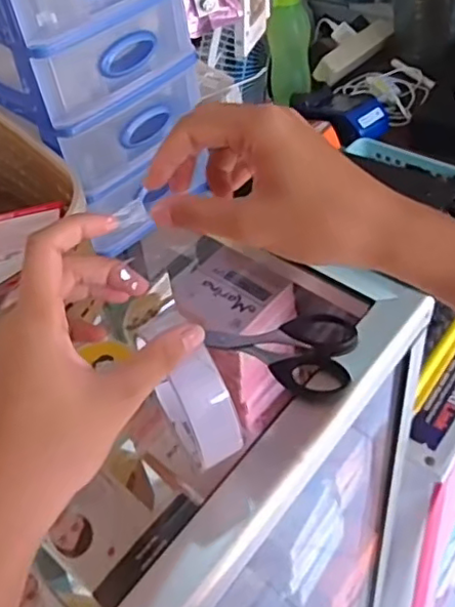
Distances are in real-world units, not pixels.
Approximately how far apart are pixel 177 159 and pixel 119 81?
139 millimetres

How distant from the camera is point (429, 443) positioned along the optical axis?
63.2 centimetres

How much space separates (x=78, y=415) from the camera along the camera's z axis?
27.5cm

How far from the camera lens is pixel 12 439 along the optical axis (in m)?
0.27

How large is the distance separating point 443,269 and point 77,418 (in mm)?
170

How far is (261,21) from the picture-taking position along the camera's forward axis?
59.6cm

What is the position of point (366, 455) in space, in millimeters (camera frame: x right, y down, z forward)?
(125, 131, 591)

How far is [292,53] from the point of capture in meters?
0.97

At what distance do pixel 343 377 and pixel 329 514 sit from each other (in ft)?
0.49

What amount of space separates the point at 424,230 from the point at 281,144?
7.5cm

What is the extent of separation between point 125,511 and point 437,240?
39.3 centimetres

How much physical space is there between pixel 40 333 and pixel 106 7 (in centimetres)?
22.7

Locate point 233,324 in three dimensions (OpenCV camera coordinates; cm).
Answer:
(0.4, 1.3, 49.8)

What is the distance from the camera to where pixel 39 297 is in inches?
11.00

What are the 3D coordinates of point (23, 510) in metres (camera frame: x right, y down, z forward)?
(-0.081, 0.079, 0.265)

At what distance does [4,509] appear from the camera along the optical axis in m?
0.26

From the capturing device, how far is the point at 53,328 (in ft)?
0.92

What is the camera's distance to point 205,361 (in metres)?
0.32
